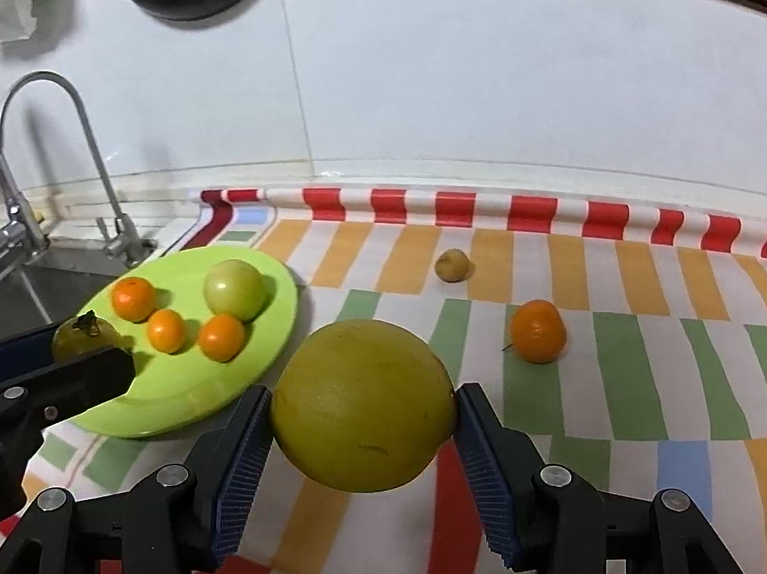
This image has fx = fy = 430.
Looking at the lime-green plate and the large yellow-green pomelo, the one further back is the lime-green plate.
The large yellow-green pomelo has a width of 4.5 cm.
